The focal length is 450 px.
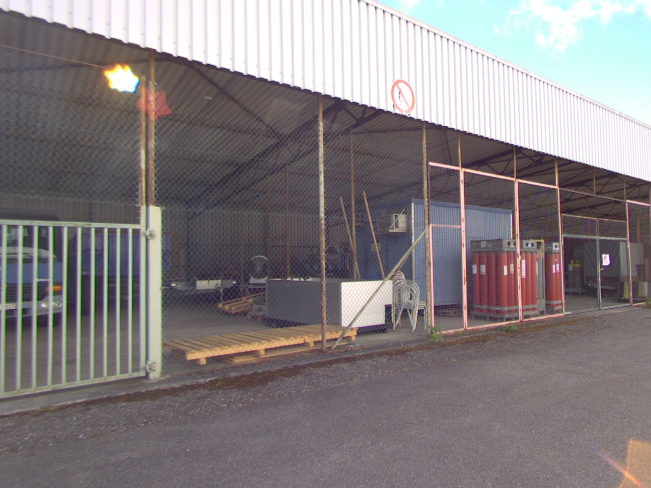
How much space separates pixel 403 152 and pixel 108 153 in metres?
9.48

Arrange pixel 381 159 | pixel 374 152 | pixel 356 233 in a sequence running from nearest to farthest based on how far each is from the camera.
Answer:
pixel 356 233 < pixel 374 152 < pixel 381 159

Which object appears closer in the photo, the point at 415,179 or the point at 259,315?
the point at 259,315

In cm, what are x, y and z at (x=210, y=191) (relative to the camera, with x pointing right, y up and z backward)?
(-446, 198, -1764)

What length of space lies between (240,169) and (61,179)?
21.2ft

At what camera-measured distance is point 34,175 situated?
15.6 m

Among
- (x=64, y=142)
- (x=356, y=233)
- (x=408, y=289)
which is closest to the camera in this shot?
(x=408, y=289)

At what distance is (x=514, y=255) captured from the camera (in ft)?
34.0

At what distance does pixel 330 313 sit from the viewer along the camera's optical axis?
8.14 m

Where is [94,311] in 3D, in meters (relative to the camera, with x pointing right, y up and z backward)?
(-2.62, -0.74, -5.16)

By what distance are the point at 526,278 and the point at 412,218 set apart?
9.92ft

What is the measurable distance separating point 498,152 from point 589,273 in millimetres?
6409

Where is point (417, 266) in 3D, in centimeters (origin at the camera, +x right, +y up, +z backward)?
(221, -52, -1077)

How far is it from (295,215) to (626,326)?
1609 centimetres

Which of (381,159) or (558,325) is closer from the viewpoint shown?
(558,325)

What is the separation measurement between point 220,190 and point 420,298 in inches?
481

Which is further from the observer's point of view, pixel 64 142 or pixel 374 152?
pixel 374 152

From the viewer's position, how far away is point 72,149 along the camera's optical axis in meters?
13.3

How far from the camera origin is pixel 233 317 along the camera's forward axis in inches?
457

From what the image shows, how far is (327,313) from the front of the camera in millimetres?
8311

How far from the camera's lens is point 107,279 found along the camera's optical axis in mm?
5125

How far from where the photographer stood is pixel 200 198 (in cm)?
1858

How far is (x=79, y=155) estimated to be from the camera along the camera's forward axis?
1377cm
